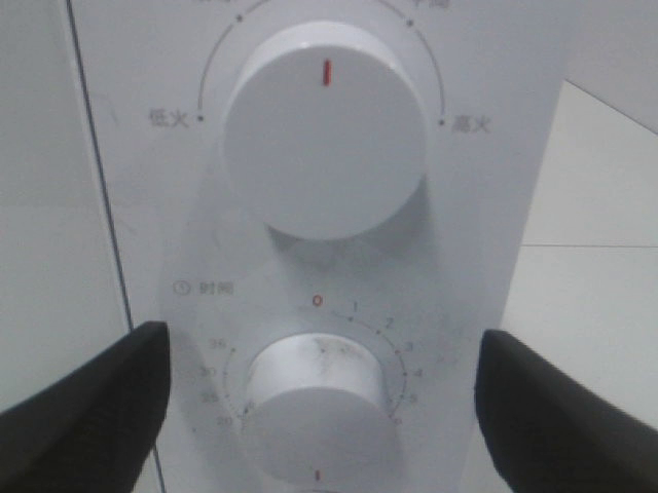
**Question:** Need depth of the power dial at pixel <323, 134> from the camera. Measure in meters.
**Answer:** around 0.088 m

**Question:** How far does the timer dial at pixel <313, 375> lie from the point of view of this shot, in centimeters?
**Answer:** around 12.0 cm

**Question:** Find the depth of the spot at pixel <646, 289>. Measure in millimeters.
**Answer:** around 371 mm

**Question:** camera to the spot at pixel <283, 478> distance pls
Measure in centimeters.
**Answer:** around 13.2 cm

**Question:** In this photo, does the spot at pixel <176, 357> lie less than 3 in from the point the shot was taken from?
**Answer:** nope

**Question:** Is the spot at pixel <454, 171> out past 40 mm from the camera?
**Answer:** yep

